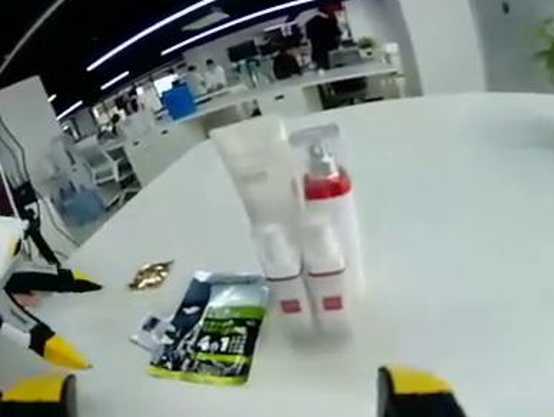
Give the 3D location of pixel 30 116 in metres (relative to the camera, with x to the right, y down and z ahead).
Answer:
(-3.675, -1.574, 3.324)

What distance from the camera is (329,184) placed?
0.225 m

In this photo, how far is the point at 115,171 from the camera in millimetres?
3128

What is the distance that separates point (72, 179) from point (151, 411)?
411.8 cm

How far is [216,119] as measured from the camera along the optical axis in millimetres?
3333

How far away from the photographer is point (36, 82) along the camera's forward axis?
342.0 cm

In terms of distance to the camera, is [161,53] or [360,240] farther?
[161,53]

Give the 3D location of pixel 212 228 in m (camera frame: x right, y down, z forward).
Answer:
(-0.110, 0.034, 0.503)

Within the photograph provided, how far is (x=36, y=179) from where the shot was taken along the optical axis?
10.920ft

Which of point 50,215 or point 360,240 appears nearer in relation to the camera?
point 360,240

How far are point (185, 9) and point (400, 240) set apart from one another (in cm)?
512.0

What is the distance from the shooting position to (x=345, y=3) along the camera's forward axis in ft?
14.139

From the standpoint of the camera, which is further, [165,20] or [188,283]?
[165,20]

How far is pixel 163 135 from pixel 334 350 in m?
2.856

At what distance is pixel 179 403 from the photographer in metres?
0.216

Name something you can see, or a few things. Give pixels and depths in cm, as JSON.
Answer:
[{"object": "red collar", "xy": [327, 187], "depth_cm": 22.5}]

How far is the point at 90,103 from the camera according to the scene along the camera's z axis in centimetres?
464.9

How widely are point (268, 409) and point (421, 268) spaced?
0.679 feet
